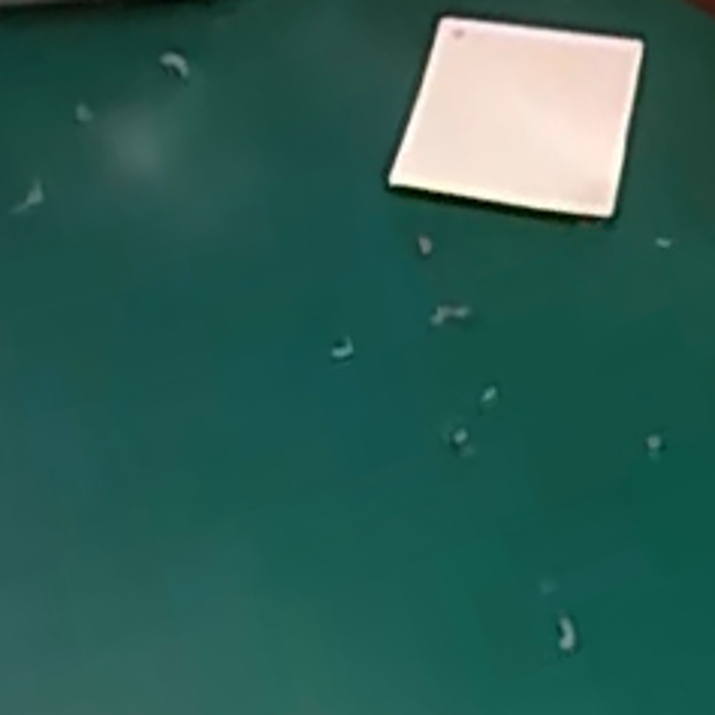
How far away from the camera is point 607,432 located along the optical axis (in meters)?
0.680

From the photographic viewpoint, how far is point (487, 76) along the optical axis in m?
0.771

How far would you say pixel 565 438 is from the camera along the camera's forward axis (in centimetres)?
68.2

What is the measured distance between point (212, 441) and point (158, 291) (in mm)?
77

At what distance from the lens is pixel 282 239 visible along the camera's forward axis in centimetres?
75.1

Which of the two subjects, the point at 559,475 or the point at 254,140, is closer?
the point at 559,475

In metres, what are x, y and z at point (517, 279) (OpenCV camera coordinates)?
(0.063, -0.031, 0.718)

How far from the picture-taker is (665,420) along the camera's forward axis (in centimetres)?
67.9

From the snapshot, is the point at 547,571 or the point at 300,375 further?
the point at 300,375

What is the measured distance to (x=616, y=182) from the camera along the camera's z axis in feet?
2.420

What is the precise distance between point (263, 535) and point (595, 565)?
0.408ft

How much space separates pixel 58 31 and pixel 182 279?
15.2cm

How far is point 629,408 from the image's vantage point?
26.91 inches

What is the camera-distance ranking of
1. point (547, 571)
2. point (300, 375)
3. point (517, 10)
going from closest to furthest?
point (547, 571) < point (300, 375) < point (517, 10)

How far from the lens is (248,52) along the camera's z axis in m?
0.819

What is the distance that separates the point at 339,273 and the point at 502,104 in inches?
3.99

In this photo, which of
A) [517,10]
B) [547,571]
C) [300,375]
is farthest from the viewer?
[517,10]

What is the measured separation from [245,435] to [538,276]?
5.07 inches

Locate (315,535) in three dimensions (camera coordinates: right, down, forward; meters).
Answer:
(-0.015, 0.065, 0.682)

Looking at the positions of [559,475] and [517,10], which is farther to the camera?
[517,10]

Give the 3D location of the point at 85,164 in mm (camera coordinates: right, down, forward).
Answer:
(-116, -83, 797)

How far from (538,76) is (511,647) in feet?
0.832

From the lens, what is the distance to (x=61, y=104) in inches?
31.81
